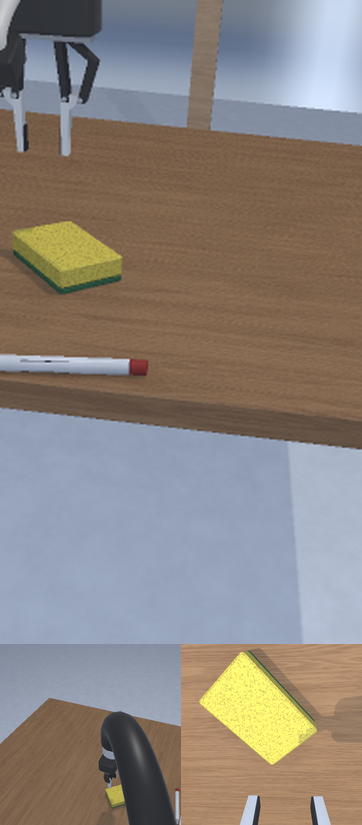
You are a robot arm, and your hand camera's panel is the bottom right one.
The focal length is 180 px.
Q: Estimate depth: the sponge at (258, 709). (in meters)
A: The sponge at (258, 709) sits about 0.181 m away.
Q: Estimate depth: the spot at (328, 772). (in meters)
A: The spot at (328, 772) sits about 0.242 m away.
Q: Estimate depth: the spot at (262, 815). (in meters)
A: The spot at (262, 815) sits about 0.294 m away.
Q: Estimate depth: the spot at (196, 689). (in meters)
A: The spot at (196, 689) sits about 0.206 m away.
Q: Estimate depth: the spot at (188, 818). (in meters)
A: The spot at (188, 818) sits about 0.314 m away.
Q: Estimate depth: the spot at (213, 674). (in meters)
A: The spot at (213, 674) sits about 0.197 m away.
